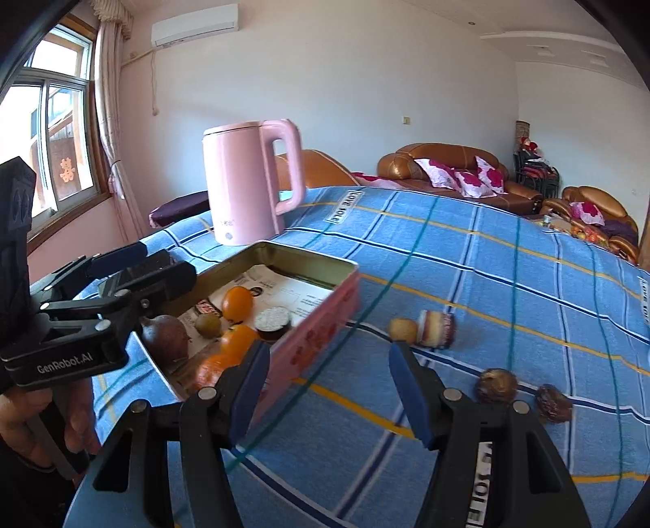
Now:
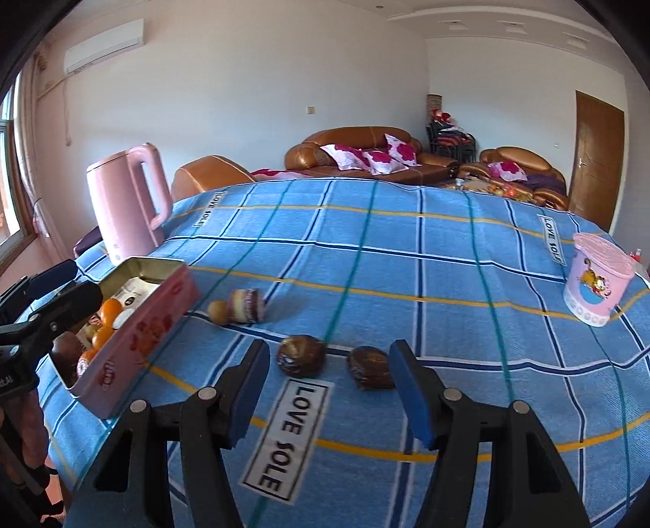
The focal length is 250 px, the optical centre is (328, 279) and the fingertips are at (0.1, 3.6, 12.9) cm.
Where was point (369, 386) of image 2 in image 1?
[554, 419]
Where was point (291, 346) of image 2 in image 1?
[499, 380]
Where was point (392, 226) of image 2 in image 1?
[536, 267]
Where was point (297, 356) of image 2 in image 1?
[503, 390]
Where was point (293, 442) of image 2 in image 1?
[490, 473]
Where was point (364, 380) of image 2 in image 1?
[554, 415]
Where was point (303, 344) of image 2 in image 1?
[506, 378]
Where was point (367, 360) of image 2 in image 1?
[558, 398]
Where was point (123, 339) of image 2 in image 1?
[287, 351]
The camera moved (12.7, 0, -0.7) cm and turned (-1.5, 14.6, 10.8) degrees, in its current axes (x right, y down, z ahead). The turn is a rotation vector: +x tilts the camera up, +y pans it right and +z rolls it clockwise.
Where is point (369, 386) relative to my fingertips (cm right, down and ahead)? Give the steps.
In image 1: (554, 419)
Lens distortion: too large to triangulate
Depth ~ 15.5 cm
Right of the camera ~ 2.8 cm
Down from the camera ~ 7.1 cm
From the fingertips = (right, down, depth) - fingertips = (2.8, 7.1, 15.5) - (0.1, 3.6, 12.9) = (2.7, 3.5, 2.6) cm
Between the fingers? no
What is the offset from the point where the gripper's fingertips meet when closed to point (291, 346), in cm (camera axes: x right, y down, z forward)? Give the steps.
In image 1: (499, 380)
Lens distortion: too large to triangulate
Depth ~ 18.0 cm
Right of the camera ~ -2.7 cm
Down from the camera ~ 5.0 cm
From the fingertips = (right, down, depth) - fingertips = (-2.7, 5.0, 18.0) - (0.1, 3.6, 12.9) = (-2.8, 1.4, 5.1) cm
Between the fingers? no
